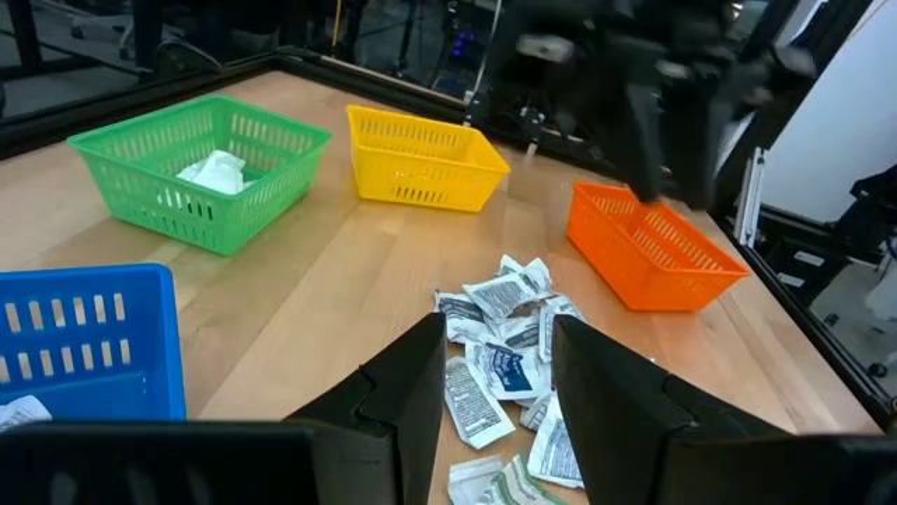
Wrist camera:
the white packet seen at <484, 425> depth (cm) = 24
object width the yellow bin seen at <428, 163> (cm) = 15
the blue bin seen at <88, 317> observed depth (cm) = 20
